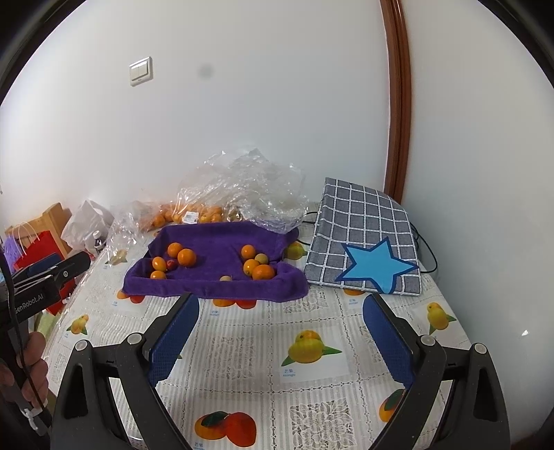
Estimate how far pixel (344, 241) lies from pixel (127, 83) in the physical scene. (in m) 0.839 m
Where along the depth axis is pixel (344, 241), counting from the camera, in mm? 464 mm
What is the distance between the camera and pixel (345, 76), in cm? 48.8 cm
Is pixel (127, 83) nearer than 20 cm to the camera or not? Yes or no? no
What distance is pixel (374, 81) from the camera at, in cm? 48.9 cm
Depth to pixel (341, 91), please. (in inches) 20.4 in
